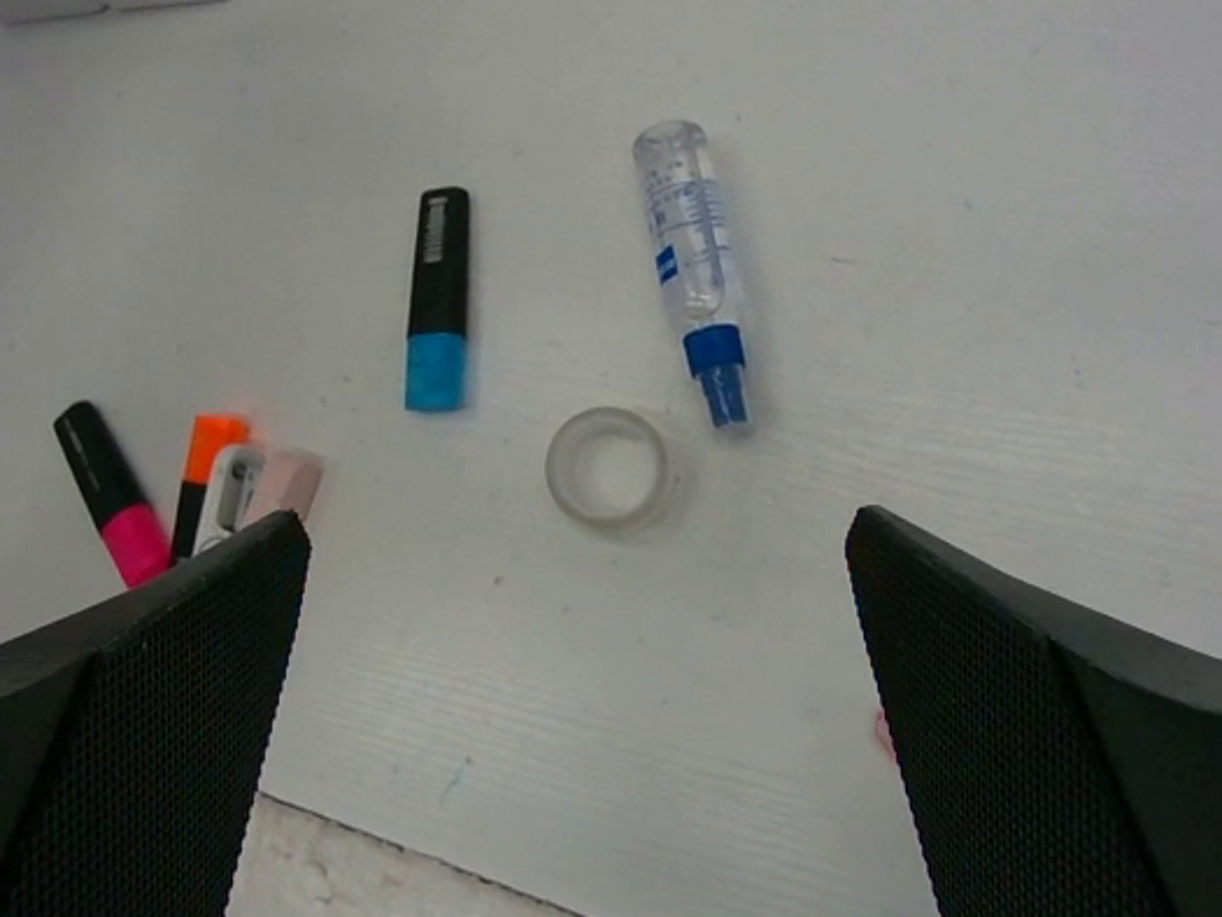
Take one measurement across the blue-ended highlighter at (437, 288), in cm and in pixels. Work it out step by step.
True size ~ 10.4 cm
Opposite edges: (435, 411), (440, 190)
Size in the image = sqrt((440 - 435)**2 + (411 - 190)**2) = 221 px
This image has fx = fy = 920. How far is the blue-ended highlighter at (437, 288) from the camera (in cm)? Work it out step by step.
Depth = focal length * true size / size in the image = 920 * 10.4 / 221 = 43.3 cm
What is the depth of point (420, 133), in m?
0.45
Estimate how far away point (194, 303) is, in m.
0.47
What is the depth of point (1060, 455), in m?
0.33
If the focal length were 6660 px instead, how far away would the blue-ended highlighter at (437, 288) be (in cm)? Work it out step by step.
Depth = focal length * true size / size in the image = 6660 * 10.4 / 221 = 313.4 cm
